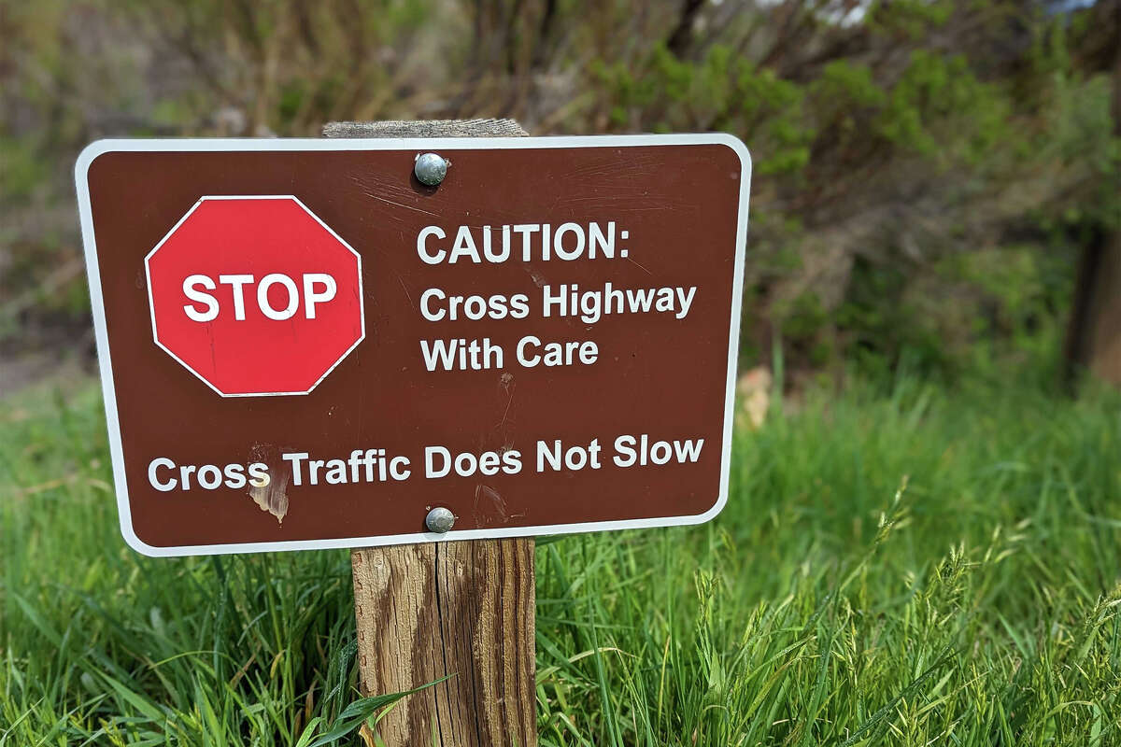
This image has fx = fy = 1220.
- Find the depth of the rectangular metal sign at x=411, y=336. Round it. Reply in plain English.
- The rectangular metal sign at x=411, y=336 is at a depth of 0.58 m.
